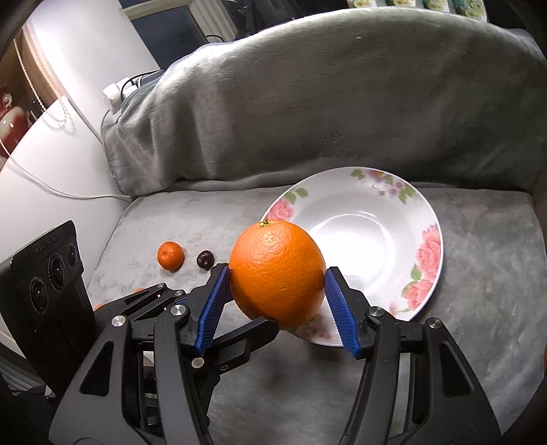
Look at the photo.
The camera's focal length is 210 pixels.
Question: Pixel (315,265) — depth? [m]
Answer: Roughly 0.116 m.

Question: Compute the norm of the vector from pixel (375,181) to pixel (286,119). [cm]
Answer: Roughly 11.5 cm.

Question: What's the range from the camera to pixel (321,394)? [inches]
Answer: Roughly 4.8 in.

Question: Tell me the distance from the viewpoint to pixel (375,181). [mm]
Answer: Roughly 201 mm.

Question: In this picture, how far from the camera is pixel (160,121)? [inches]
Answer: Roughly 10.0 in.

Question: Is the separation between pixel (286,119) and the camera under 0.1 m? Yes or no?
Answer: No.

